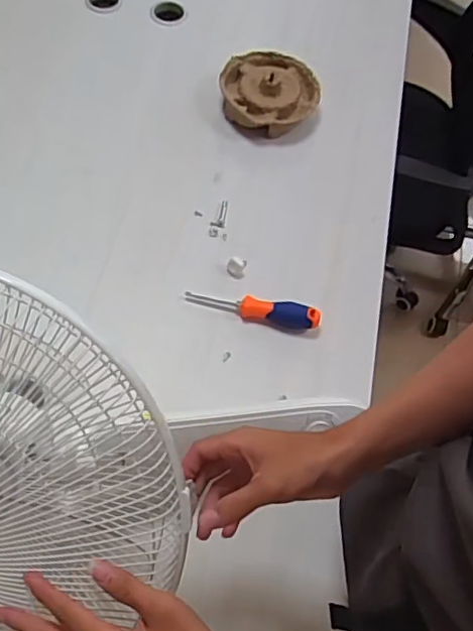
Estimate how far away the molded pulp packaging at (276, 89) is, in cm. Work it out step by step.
Opposite edges: (220, 94), (321, 94)
Real size ≈ 16.7 cm
Size in pixels = 321 - 220 = 101 px
Focal length ≈ 580 px
Distance = focal length · real size / size in pixels = 580 · 16.7 / 101 = 95.9 cm
